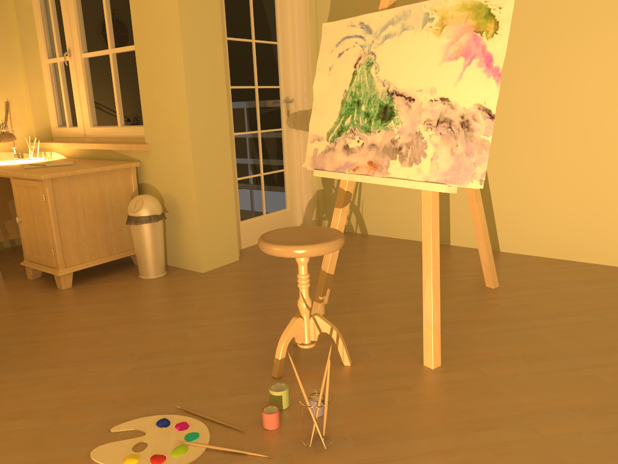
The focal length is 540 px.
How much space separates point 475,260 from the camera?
3.56 metres

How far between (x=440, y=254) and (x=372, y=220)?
76cm

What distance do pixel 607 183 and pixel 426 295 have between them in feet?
5.86

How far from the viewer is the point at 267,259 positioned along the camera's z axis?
3781 millimetres

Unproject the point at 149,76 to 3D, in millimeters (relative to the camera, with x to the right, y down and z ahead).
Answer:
(-1026, -999, 3441)

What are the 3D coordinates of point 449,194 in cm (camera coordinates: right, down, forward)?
(102, -27, 386)

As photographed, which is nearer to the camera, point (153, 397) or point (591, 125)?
point (153, 397)

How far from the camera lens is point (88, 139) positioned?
4281 millimetres

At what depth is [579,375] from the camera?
2.06 meters

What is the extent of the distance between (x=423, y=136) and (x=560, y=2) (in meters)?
1.78

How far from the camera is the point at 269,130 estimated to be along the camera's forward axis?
4.19 m

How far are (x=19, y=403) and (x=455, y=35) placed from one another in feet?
7.11

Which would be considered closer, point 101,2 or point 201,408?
point 201,408

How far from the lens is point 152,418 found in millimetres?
1883

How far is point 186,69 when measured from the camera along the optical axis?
128 inches

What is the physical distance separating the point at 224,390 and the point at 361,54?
5.13 feet

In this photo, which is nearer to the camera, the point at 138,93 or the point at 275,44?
the point at 138,93

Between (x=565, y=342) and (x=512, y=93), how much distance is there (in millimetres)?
1782

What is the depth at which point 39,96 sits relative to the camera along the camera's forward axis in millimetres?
4475

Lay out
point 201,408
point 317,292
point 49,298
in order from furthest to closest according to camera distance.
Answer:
point 49,298 > point 317,292 > point 201,408

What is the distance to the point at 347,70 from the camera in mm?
2491

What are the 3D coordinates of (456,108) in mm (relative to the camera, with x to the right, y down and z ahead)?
(554, -463, 2009)

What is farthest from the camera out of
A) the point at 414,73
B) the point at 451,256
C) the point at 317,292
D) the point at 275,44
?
the point at 275,44
